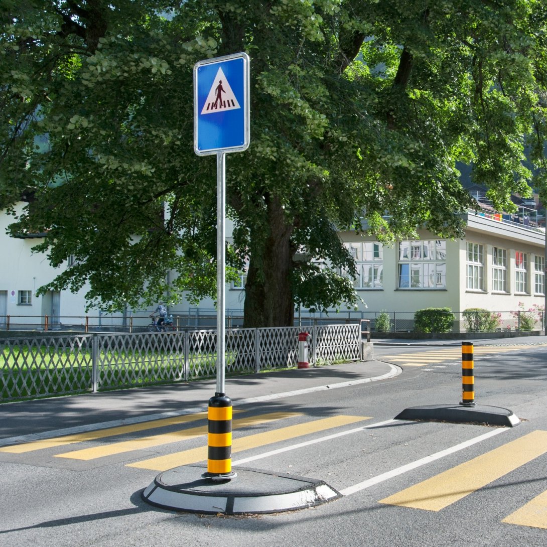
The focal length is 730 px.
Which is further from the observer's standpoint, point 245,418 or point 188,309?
point 188,309

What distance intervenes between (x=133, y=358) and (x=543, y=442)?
878cm

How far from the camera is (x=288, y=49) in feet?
44.1

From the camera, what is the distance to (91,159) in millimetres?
15414

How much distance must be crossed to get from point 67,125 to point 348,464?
26.7 feet

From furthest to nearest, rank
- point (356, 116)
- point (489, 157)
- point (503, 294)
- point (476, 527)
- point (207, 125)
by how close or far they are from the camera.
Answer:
point (503, 294)
point (489, 157)
point (356, 116)
point (207, 125)
point (476, 527)

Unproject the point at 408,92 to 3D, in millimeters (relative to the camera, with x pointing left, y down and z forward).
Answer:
(-3722, -5011, 20047)

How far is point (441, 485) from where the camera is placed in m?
6.43

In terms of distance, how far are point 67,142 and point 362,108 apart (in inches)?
235

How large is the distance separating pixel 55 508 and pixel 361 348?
16568mm

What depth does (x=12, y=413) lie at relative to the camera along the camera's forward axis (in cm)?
1108

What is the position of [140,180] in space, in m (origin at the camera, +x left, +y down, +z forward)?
(2.88, -2.01, 15.66)

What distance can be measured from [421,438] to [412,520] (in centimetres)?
348

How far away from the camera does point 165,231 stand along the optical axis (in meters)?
20.9

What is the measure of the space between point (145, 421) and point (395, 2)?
427 inches

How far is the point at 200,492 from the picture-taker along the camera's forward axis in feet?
18.8

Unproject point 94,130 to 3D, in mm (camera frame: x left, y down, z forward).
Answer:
(3166, -2535, 12844)

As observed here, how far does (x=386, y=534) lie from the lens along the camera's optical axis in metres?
5.06

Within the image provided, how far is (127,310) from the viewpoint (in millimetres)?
45375

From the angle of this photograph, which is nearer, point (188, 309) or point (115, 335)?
point (115, 335)

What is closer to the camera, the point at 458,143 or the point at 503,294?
the point at 458,143

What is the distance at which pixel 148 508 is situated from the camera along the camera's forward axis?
571 centimetres

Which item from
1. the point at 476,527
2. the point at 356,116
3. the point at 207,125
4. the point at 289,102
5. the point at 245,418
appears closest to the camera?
the point at 476,527
